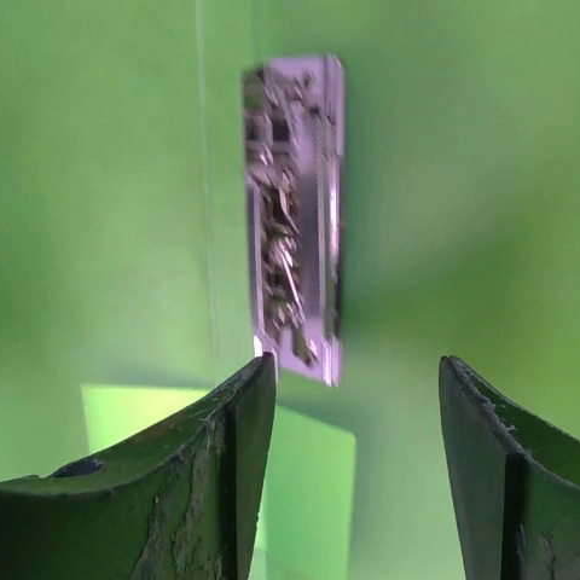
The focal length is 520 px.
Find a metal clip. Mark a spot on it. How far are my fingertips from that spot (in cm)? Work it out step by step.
Where the fingertips would meet: at (356, 365), depth ≈ 14.9 cm
Metal clip: at (293, 90), depth ≈ 15.3 cm
Ahead = object depth − fingertip depth = 15.3 − 14.9 = 0.4 cm
Right of the fingertips ≈ -1.9 cm
Down from the fingertips ≈ -8.0 cm
Straight-line distance = √(ahead² + right² + down²) = √(0.4² + (-1.9)² + (-8.0)²) = 8.2 cm
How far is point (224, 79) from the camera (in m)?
0.165
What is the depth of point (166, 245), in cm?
18.8
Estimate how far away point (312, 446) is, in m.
0.197
